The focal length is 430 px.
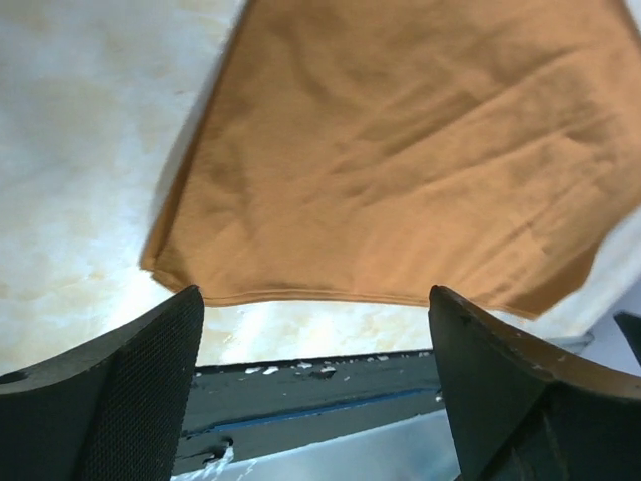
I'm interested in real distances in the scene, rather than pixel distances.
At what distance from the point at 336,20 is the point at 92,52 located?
9.4 cm

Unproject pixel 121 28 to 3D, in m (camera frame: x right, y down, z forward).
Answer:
(-0.066, -0.071, 0.143)

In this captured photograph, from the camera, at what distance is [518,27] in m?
0.231

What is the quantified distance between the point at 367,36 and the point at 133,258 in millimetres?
146

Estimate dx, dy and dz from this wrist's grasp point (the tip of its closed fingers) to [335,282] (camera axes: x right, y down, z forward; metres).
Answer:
(0.011, 0.008, 0.140)

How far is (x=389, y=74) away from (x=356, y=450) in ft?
1.446

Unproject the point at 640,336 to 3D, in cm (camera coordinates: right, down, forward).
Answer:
(32.6, 9.7, 43.8)

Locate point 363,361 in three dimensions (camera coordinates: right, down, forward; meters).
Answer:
(0.037, 0.106, 0.382)

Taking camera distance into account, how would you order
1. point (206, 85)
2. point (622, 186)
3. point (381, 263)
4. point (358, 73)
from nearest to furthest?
1. point (206, 85)
2. point (358, 73)
3. point (381, 263)
4. point (622, 186)

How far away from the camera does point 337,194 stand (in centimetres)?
24.0

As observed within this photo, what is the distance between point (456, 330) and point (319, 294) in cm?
17.4

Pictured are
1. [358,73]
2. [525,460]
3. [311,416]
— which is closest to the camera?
[525,460]

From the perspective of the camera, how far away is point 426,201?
0.286 meters

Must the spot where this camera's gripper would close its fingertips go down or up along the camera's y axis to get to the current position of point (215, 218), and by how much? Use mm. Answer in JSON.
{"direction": "up", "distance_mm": 30}

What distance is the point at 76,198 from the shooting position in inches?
6.68

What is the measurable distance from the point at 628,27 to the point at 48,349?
390 millimetres

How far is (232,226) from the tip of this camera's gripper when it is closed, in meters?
0.085

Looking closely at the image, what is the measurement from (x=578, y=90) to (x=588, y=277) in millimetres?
353

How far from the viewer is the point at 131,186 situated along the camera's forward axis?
7.01 inches

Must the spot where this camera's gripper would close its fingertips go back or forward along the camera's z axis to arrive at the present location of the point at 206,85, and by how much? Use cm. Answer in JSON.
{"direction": "forward", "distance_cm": 1.9}

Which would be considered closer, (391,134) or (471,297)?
(391,134)

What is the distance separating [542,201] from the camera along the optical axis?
368 millimetres

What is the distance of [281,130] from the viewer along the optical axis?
197mm

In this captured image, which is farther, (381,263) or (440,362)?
(381,263)

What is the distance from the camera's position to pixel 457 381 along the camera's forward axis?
119mm

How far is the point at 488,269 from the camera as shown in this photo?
0.395 metres

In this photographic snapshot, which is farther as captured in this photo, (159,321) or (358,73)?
(358,73)
